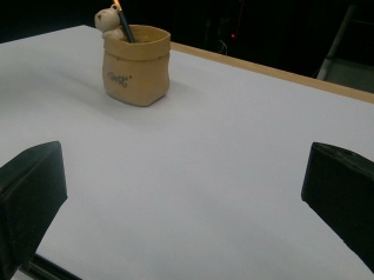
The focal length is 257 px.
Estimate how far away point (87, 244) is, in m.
0.169
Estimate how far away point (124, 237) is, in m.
0.174
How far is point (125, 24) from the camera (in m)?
0.292
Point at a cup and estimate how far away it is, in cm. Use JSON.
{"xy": [137, 73], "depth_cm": 28.6}
